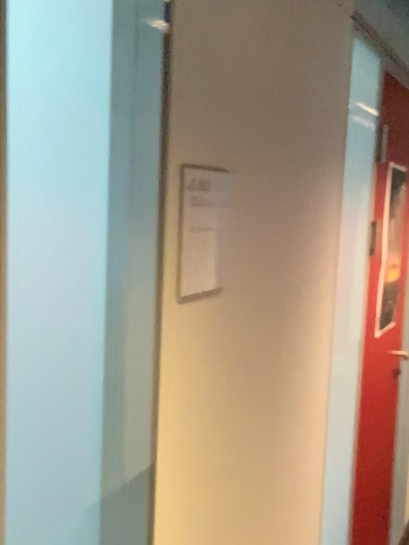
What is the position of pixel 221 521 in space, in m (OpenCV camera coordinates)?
(0.03, 0.49, 1.81)

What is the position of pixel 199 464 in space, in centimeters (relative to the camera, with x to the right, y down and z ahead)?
(-1, 35, 168)

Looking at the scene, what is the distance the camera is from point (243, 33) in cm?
170

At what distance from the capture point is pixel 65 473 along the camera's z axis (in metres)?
1.38

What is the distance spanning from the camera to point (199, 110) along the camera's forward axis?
5.05ft

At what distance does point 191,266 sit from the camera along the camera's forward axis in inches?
60.9

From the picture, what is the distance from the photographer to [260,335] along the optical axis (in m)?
1.94

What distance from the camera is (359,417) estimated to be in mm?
3184

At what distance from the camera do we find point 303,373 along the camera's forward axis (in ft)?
7.56

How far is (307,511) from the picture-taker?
2465mm

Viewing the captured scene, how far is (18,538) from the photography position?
124 centimetres

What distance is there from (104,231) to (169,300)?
15 centimetres

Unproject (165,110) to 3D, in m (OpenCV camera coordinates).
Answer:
(-0.06, -0.24, 1.41)
